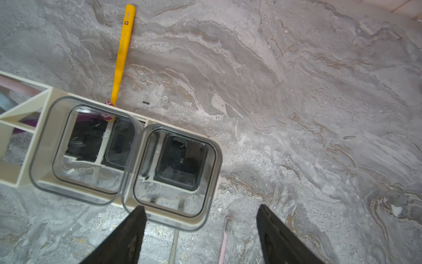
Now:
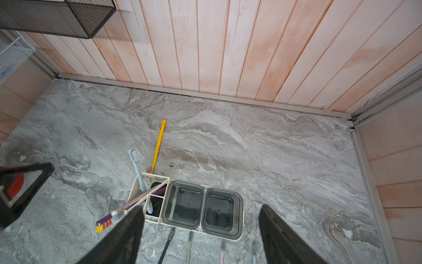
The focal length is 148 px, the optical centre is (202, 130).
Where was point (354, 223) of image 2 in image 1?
[407, 198]
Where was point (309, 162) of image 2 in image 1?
[374, 112]
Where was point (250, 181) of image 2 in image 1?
[280, 135]
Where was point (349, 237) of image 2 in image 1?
[396, 215]
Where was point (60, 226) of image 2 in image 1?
out of view
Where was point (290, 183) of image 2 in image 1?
[339, 142]
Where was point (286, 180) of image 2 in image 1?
[334, 137]
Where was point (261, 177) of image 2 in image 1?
[297, 131]
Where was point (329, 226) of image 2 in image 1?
[376, 202]
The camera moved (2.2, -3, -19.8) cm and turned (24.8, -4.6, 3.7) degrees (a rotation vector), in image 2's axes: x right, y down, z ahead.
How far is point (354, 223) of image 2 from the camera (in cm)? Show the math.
Match in image 1: (407, 198)
Lens distortion: small, but non-square pixels can throw off triangulation
Depth ≈ 36.9 cm
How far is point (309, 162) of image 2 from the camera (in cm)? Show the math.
Match in image 1: (374, 112)
Lens distortion: small
Corrected for the turn = (374, 112) rotated by (-24.8, 4.6, -3.7) degrees = (410, 166)
Disparity in x = 410 − 309 = 101 px
Pixels from centre = 410 − 202 = 208 px
Depth = (focal length × move right − pixels from centre × move ahead) ÷ disparity = (148 × 2.2 − 208 × (-19.8)) ÷ 101 = (325.6 − (-4118.4)) ÷ 101 = 4444 ÷ 101 = 44.0 cm
